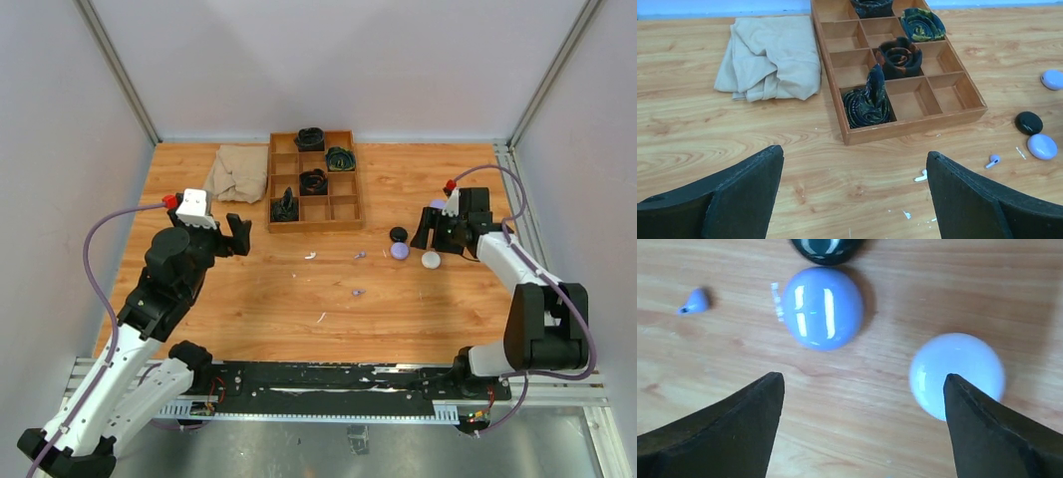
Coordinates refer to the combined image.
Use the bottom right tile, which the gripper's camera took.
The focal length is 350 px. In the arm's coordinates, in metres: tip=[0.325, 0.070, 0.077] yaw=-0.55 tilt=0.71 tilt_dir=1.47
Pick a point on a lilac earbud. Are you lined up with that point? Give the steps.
Lilac earbud: at (695, 301)
Going straight down, the gripper lands at: (905, 346)
Offset right in the image ≈ -0.146 m
Offset up in the image ≈ 0.022 m
Image right, in the arm's axes = (cos(yaw), sin(yaw)) = (cos(-0.55), sin(-0.55)) = (0.853, -0.523)
Image up, in the arm's axes = (-sin(yaw), cos(yaw)) = (0.523, 0.853)
Move = offset right × image right + offset up × image up = -0.146 × (0.853, -0.523) + 0.022 × (0.523, 0.853) = (-0.113, 0.095) m
Target = tip + move = (0.325, 0.070) + (-0.113, 0.095) = (0.212, 0.165) m
Distance to move = √((-0.113)² + 0.095²) = 0.148 m
Lined up (within 0.02 m)? 0.148 ≥ 0.02, so no
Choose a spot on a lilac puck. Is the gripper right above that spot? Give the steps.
Lilac puck: at (822, 307)
Going straight down, the gripper lands at: (905, 346)
Offset right in the image ≈ -0.041 m
Offset up in the image ≈ 0.024 m
Image right, in the arm's axes = (cos(yaw), sin(yaw)) = (cos(-0.55), sin(-0.55)) = (0.853, -0.523)
Image up, in the arm's axes = (-sin(yaw), cos(yaw)) = (0.523, 0.853)
Move = offset right × image right + offset up × image up = -0.041 × (0.853, -0.523) + 0.024 × (0.523, 0.853) = (-0.022, 0.042) m
Target = tip + move = (0.325, 0.070) + (-0.022, 0.042) = (0.303, 0.112) m
Distance to move = √((-0.022)² + 0.042²) = 0.047 m
Lined up (within 0.02 m)? 0.047 ≥ 0.02, so no
